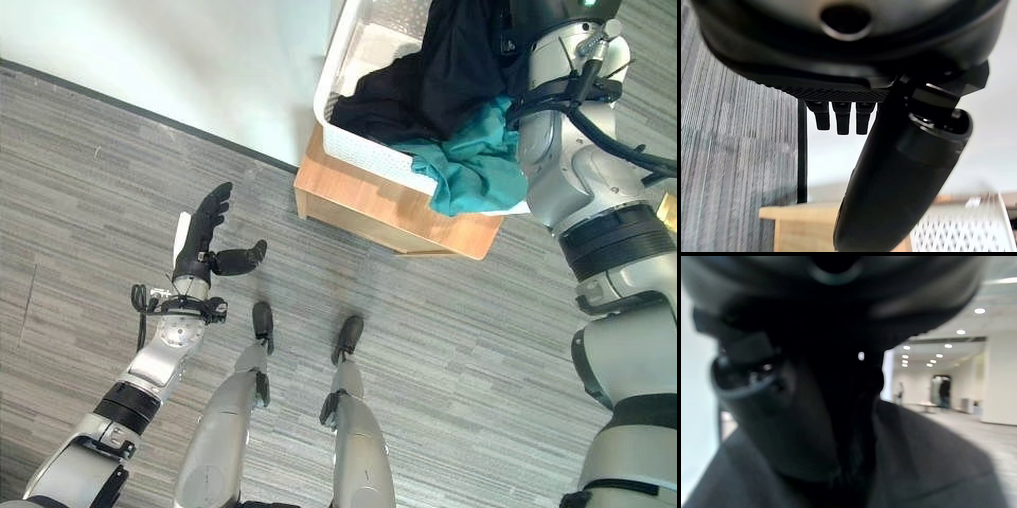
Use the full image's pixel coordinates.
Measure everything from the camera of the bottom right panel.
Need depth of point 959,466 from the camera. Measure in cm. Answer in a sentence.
From the viewpoint of this photo, point 959,466 is 7.4cm away.
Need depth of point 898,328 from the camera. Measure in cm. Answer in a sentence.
From the viewpoint of this photo, point 898,328 is 6.0cm away.
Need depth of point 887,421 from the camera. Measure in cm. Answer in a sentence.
From the viewpoint of this photo, point 887,421 is 8.0cm away.
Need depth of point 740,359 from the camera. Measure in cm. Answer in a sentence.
From the viewpoint of this photo, point 740,359 is 5.6cm away.
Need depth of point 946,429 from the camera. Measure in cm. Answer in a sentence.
From the viewpoint of this photo, point 946,429 is 9.4cm away.
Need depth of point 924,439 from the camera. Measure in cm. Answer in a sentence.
From the viewpoint of this photo, point 924,439 is 8.2cm away.
